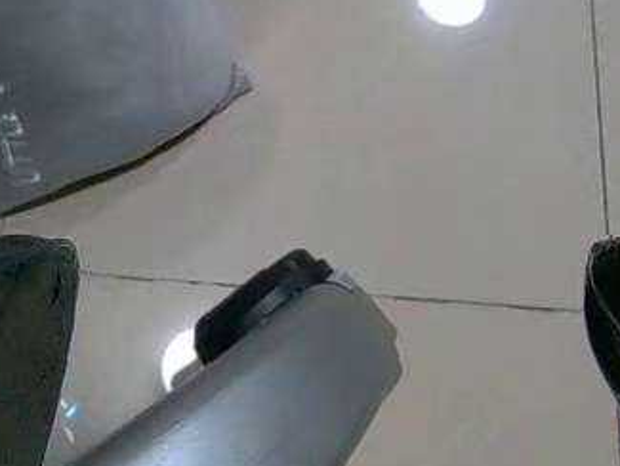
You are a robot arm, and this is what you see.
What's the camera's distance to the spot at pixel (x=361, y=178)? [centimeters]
Approximately 70.3 cm.
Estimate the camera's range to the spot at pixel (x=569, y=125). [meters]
Approximately 0.773 m.
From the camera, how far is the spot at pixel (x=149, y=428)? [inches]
Approximately 8.2 in.
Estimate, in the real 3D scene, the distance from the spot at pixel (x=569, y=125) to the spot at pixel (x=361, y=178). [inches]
Approximately 8.9 in.
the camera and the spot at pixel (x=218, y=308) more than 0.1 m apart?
Yes.
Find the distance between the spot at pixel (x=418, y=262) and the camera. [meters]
Approximately 0.697 m.
